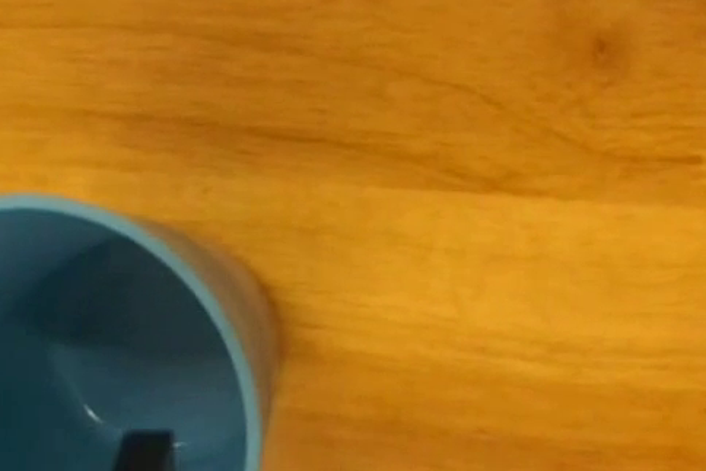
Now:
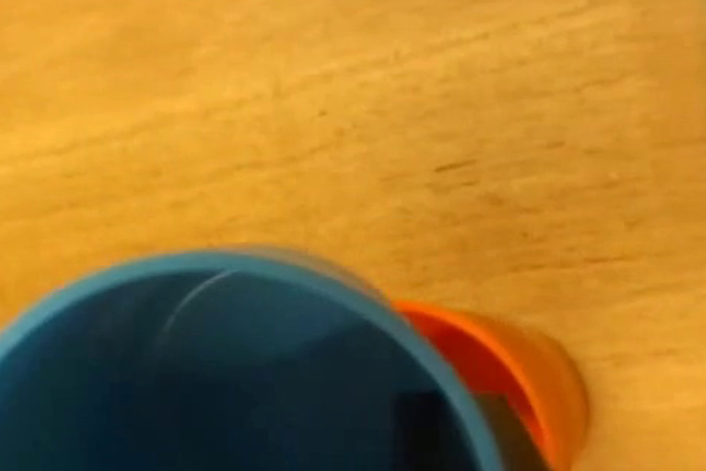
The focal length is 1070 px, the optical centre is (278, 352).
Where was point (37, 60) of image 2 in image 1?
out of view
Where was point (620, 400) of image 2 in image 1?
out of view
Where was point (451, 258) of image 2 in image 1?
out of view
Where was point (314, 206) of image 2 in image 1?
out of view
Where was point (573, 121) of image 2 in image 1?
out of view
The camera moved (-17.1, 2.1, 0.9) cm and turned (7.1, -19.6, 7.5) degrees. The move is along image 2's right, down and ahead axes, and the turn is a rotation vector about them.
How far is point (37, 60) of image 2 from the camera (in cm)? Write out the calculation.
Same point in image 1: out of view, so can't triangulate
Depth ≈ 40.0 cm
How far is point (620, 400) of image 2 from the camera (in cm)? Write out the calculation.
Same point in image 1: out of view, so can't triangulate
Depth ≈ 31.3 cm
